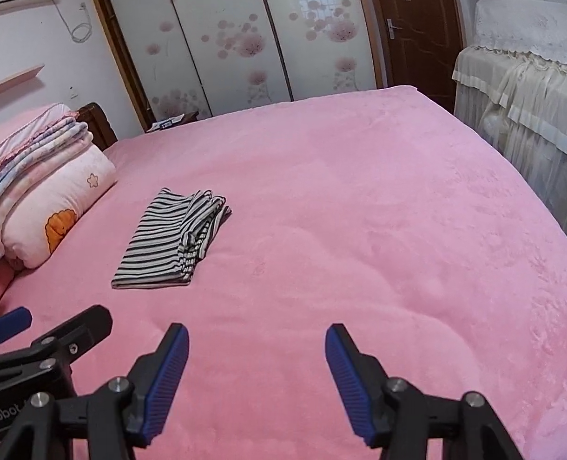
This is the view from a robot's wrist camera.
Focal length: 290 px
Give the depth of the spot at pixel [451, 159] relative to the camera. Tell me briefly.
It's 0.646 m away.
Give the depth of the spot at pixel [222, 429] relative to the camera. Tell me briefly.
It's 0.270 m away.
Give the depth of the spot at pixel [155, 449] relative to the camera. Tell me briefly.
It's 0.250 m away.
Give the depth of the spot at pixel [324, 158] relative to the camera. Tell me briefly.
It's 0.791 m away.
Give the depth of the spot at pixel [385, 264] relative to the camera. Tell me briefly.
It's 0.431 m away.
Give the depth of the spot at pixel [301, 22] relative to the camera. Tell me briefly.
It's 1.647 m away.
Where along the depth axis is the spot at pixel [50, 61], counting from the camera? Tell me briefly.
Depth: 1.156 m.
